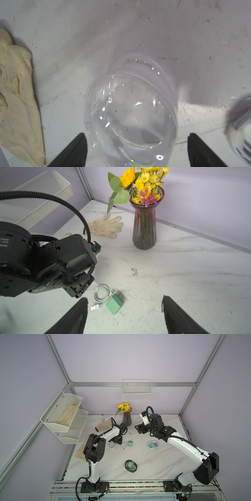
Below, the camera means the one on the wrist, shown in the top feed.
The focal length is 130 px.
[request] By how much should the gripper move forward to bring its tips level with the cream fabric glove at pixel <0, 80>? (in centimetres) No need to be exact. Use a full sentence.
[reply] Along where the gripper points, the separation between its tips and the cream fabric glove at pixel <0, 80> is 10 centimetres.
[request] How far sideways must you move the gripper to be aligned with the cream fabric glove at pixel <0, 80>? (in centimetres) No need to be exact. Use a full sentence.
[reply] Relative to the jaws, the side-to-side position of the cream fabric glove at pixel <0, 80> is 20 centimetres to the left.
